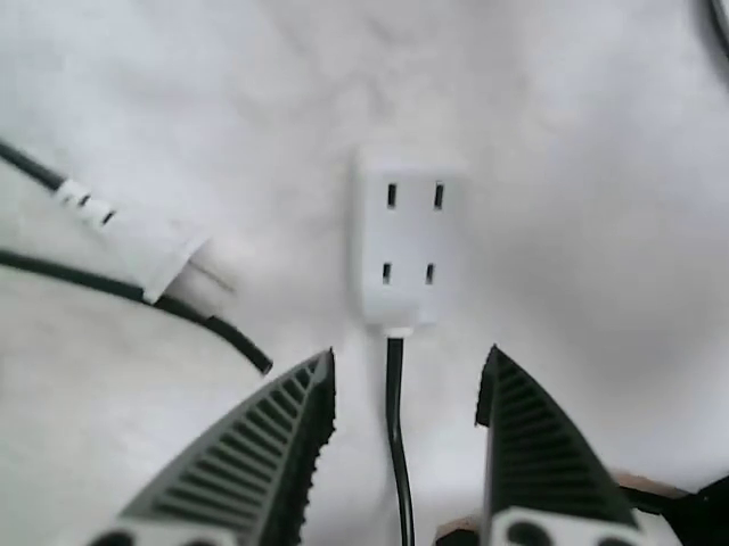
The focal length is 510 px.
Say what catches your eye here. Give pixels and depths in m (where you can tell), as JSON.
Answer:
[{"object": "boxy smooth white outlet socket", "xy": [409, 233], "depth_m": 0.159}, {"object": "socket cord", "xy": [395, 432]}]

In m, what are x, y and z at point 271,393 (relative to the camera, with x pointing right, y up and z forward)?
(-0.020, -0.025, 0.107)

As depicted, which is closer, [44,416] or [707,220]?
[707,220]

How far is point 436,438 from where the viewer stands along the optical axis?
0.651 ft

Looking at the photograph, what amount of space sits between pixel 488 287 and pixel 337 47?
8.7 centimetres

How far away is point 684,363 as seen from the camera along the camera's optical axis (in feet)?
0.612

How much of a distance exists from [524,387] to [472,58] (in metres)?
0.085

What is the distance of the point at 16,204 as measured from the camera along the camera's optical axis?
0.489ft

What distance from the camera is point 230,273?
0.162 meters

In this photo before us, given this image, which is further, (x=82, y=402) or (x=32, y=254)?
(x=82, y=402)

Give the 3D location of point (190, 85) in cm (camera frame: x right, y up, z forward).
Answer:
(-4.6, 4.9, 13.6)

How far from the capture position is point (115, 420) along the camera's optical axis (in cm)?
18.9

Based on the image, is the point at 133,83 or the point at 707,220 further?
the point at 707,220

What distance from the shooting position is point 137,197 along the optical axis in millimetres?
149

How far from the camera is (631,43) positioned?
135mm

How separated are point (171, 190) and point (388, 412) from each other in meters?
0.105

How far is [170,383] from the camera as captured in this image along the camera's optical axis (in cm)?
18.2

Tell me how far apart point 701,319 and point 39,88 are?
21.5 centimetres
